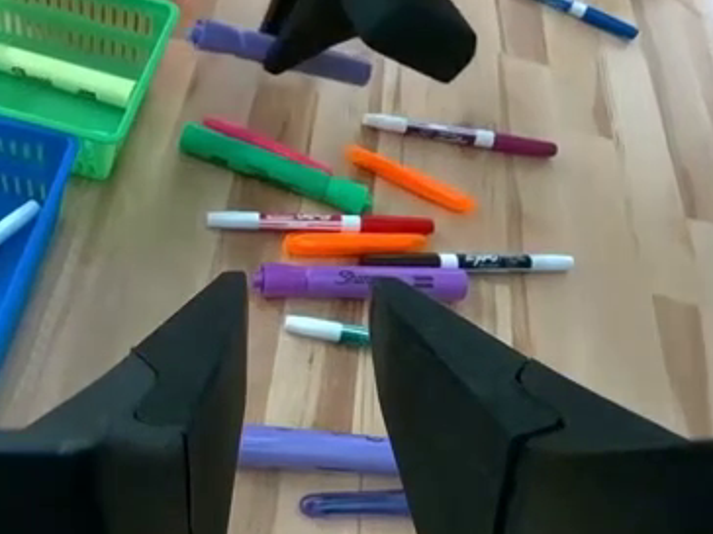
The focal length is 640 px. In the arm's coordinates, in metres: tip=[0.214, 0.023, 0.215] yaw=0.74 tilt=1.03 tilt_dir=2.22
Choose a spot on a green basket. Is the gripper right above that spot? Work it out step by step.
Green basket: at (47, 12)
Going straight down, the gripper lands: below the image
Error right in the image ≈ -0.123 m
Error up in the image ≈ 0.288 m
Image right, in the arm's axes = (cos(yaw), sin(yaw)) = (cos(0.74), sin(0.74)) = (0.738, 0.674)
Image up, in the arm's axes = (-sin(yaw), cos(yaw)) = (-0.674, 0.738)
Move = error right × image right + error up × image up = -0.123 × (0.738, 0.674) + 0.288 × (-0.674, 0.738) = (-0.285, 0.130) m
Target = tip + move = (0.214, 0.023) + (-0.285, 0.130) = (-0.071, 0.153) m
Distance to move = √((-0.285)² + 0.130²) = 0.313 m
Lined up (within 0.02 m)? 0.313 ≥ 0.02, so no
